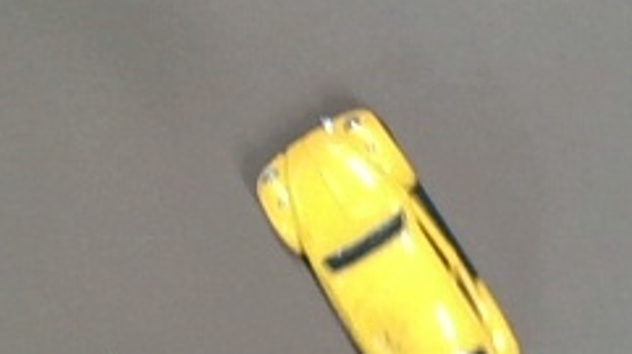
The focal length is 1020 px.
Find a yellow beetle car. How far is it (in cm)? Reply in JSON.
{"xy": [342, 195], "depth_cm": 30.3}
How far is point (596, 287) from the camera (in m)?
0.339
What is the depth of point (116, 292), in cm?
35.0
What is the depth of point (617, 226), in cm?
33.7
